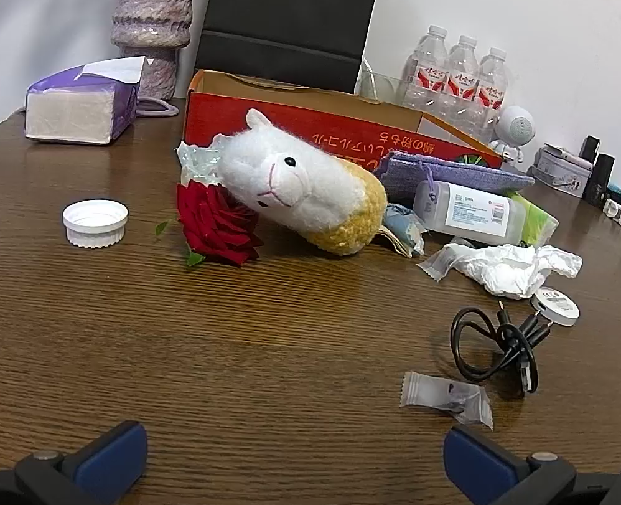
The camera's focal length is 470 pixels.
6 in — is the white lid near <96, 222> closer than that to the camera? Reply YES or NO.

NO

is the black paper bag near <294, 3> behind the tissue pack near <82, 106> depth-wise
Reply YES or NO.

YES

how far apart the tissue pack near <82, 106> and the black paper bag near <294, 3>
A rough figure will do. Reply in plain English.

Looks like 15 in.

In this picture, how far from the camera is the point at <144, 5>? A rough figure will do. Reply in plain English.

The depth is 24 in.

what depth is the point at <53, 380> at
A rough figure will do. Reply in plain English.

6 in or so.

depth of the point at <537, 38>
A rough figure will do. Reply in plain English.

Its depth is about 31 in.

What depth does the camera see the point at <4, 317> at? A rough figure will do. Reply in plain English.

Estimated at 7 in.

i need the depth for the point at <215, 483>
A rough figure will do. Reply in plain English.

6 in from the camera.

